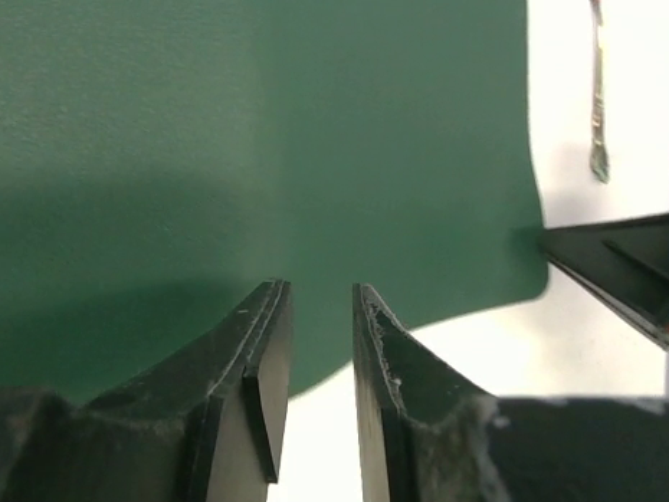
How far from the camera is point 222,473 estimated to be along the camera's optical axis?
69 millimetres

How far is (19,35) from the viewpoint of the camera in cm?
16.4

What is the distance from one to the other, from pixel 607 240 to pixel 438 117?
114 millimetres

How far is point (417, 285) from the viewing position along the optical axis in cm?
28.6

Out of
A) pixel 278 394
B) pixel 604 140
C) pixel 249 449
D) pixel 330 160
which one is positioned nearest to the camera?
pixel 249 449

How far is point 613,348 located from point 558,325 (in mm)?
108

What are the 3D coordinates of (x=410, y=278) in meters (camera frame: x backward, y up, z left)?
(-0.281, -0.013, -0.038)

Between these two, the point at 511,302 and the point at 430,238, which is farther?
the point at 511,302

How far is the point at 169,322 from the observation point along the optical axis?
0.660 feet

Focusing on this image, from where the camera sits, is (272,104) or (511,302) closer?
(272,104)

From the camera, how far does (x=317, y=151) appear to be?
23.5 cm

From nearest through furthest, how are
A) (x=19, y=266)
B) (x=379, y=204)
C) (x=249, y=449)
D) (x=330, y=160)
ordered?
(x=249, y=449) → (x=19, y=266) → (x=330, y=160) → (x=379, y=204)

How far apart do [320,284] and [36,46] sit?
13.5 cm

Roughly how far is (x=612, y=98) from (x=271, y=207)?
33.7cm

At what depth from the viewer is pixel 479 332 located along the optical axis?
33.6 centimetres

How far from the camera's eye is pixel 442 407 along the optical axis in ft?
0.227

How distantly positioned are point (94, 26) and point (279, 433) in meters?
0.140

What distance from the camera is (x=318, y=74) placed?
23.3 centimetres

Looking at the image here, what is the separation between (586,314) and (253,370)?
0.406m

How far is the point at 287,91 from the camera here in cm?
22.3

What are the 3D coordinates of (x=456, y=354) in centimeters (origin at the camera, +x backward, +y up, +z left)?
(-32.1, -5.9, -7.0)

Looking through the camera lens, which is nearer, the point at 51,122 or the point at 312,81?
the point at 51,122

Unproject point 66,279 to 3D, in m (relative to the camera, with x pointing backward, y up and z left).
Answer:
(-0.179, -0.009, 0.085)
